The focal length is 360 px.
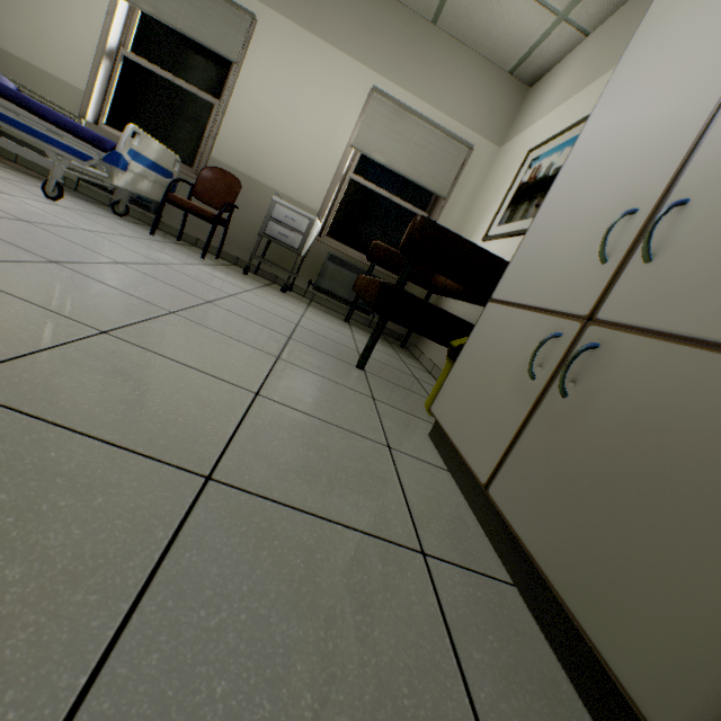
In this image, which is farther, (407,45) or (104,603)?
(407,45)

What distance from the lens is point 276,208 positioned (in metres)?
3.72

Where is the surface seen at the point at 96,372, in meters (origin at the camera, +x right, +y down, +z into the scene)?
(-0.66, 0.03, 0.90)

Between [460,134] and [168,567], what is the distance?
497 centimetres

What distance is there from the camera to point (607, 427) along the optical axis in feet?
2.43

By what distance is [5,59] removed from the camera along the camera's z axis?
12.2 feet

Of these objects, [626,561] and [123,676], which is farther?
[626,561]

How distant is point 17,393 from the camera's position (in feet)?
2.32

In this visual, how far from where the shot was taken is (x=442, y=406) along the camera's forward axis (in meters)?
1.49

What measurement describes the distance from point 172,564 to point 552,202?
5.11 feet

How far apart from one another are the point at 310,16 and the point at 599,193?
172 inches

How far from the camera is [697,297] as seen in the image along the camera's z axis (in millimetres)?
679

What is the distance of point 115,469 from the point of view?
0.64m

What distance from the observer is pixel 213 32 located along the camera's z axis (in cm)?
378

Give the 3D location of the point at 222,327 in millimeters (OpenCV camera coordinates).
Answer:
(-668, -161, 1744)

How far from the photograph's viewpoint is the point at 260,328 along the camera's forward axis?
206 cm

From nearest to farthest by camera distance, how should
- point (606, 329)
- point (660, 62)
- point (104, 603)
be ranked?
point (104, 603) → point (606, 329) → point (660, 62)

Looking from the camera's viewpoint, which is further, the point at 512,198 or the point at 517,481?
the point at 512,198

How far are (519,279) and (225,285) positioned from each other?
88.1 inches

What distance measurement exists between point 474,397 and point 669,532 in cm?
73

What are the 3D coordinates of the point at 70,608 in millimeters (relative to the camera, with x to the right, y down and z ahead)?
(-339, 290, 421)

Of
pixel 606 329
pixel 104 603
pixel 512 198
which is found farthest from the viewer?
pixel 512 198

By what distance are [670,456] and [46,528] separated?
962 mm
